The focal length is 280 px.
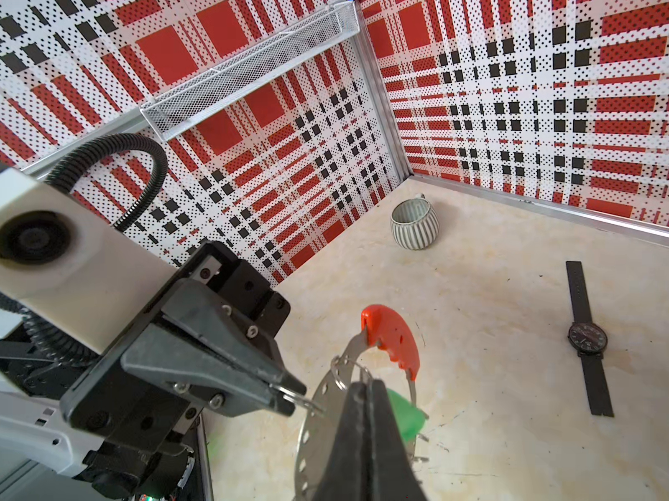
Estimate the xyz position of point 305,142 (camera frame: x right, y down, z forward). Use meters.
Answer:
(-0.070, -0.260, 0.727)

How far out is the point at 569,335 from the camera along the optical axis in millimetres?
343

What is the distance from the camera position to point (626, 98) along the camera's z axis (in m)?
0.356

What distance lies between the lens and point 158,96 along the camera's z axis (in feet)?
1.828

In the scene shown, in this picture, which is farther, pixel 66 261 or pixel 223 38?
pixel 223 38

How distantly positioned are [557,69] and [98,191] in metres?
0.832

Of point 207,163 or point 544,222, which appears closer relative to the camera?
point 544,222

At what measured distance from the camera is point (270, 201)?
739mm

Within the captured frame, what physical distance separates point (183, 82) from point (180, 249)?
325 millimetres

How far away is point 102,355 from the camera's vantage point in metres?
0.154

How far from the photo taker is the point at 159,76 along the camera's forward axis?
1.829ft

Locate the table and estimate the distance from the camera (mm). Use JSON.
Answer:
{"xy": [503, 433], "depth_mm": 316}

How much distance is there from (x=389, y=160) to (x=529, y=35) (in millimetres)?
479

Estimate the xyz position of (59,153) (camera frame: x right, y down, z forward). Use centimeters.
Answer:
(-45.1, -15.2, 51.6)

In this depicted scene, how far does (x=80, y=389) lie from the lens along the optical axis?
5.64 inches

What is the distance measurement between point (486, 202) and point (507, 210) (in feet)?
0.181

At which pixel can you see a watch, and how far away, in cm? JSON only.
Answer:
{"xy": [588, 340], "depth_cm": 32.8}

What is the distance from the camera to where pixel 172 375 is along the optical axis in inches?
5.30
